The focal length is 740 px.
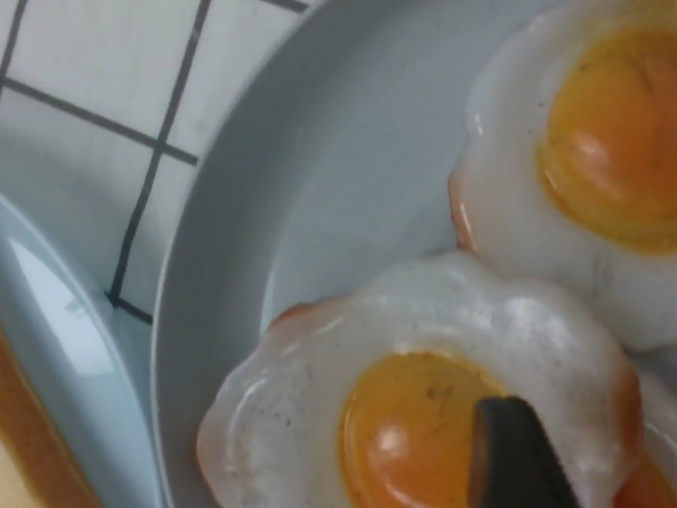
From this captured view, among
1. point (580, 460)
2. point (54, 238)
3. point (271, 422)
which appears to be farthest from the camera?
point (54, 238)

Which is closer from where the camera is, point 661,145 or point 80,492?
point 661,145

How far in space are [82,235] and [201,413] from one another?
0.189 feet

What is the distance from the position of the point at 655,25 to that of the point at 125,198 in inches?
4.86

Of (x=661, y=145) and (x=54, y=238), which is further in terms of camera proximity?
(x=54, y=238)

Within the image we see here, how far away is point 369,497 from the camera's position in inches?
5.69

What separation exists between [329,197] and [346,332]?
35mm

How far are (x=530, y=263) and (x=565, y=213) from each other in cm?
1.2

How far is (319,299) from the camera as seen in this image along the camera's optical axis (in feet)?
0.56

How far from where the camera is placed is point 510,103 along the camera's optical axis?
0.15 meters

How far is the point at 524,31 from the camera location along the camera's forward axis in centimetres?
15.0

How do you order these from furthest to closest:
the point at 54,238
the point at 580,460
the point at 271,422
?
the point at 54,238 → the point at 271,422 → the point at 580,460

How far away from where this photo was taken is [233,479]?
0.496 ft

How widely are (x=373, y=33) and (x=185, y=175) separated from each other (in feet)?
0.19

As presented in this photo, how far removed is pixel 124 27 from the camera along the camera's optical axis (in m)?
0.18

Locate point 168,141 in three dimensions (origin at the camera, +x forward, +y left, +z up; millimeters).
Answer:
(181, 42, 28)

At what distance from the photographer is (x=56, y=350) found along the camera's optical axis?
18.7 cm

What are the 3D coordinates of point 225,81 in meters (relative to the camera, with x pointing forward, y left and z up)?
(0.175, 0.027, 0.041)

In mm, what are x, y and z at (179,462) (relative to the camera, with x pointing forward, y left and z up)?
(163, 36, -47)

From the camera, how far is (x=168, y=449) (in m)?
0.16

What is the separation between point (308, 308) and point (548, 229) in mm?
51

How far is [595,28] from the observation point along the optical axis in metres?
0.14

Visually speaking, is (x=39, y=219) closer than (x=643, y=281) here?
No
